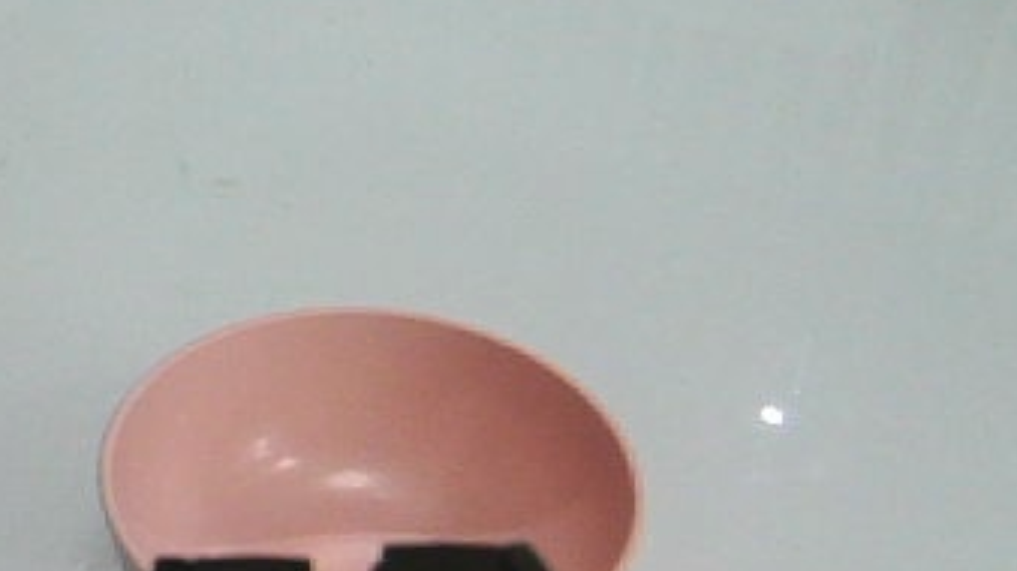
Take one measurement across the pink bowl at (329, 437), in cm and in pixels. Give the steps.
Physical size ≈ 13.1 cm
Edge pixels: (111, 525), (613, 426)
Size in the image = √((613 − 111)² + (525 − 426)²) = 512 px
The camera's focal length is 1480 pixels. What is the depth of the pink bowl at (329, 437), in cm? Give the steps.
Distance = focal length × physical size ÷ size in the image = 1480 × 13.1 ÷ 512 = 37.9 cm
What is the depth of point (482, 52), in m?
0.715
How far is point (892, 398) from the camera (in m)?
0.499
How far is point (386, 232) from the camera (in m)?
0.572
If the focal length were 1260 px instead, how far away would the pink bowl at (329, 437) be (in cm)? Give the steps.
Distance = focal length × physical size ÷ size in the image = 1260 × 13.1 ÷ 512 = 32.2 cm
